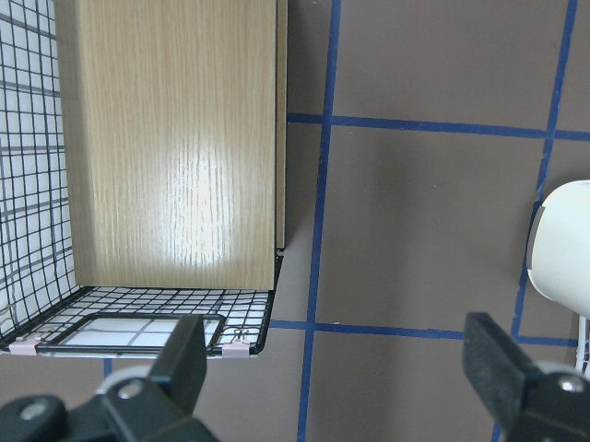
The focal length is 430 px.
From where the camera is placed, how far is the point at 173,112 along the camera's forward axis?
1.267ft

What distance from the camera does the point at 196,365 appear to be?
134 millimetres

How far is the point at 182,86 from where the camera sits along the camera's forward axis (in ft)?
1.257

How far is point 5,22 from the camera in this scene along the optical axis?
35.9 centimetres

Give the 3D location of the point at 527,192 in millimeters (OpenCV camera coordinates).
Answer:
(254, -30, 474)

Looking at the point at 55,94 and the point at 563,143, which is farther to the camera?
the point at 563,143

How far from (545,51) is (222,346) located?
447mm

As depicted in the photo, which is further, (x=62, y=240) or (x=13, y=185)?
(x=62, y=240)

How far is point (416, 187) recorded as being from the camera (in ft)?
1.562

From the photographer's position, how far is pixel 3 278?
0.367 metres

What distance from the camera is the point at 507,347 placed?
0.390ft

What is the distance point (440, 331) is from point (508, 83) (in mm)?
288

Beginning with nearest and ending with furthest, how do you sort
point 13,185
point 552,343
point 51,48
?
point 13,185 < point 51,48 < point 552,343

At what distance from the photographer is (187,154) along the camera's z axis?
1.286 ft

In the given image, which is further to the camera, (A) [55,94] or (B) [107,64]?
(A) [55,94]

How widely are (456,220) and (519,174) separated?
0.085 metres

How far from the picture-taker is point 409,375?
1.646ft

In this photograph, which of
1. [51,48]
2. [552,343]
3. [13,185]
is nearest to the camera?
[13,185]

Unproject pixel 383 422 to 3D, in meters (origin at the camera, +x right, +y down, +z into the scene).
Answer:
(0.100, 0.242, 0.509)

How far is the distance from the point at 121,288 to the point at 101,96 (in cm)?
19.2

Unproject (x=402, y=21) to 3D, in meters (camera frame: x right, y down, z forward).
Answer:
(0.111, -0.213, 0.456)

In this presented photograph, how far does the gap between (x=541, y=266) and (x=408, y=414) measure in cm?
22.9

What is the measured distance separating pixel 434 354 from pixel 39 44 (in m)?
0.523
